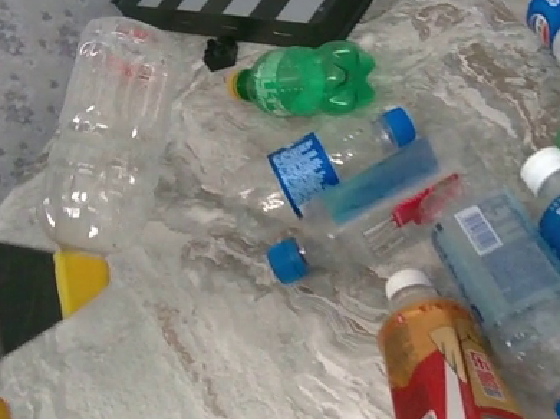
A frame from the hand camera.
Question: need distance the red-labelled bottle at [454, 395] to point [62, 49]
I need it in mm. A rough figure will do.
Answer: It comes to 677mm.

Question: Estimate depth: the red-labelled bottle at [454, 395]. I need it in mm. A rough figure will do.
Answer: Depth: 276mm.

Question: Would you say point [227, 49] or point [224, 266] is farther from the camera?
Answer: Point [227, 49] is more distant.

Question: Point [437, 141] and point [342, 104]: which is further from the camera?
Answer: The farther one is point [342, 104].

